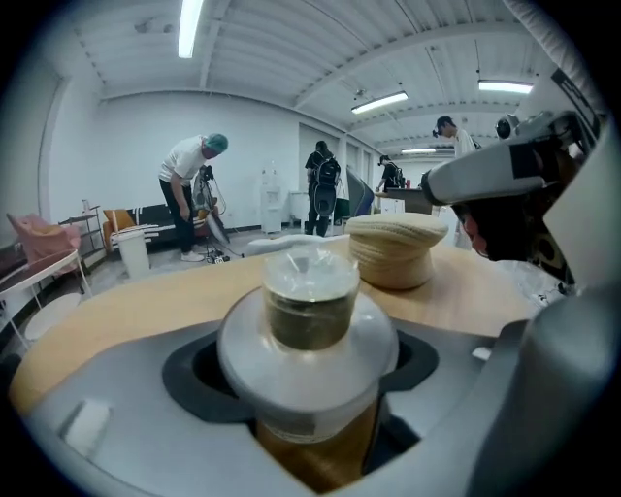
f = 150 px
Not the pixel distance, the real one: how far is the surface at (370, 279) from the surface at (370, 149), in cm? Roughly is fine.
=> 646
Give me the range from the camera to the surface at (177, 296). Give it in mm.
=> 163
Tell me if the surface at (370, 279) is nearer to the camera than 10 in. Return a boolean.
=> True
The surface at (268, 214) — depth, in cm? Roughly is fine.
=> 258
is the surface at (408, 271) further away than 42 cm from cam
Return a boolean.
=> False
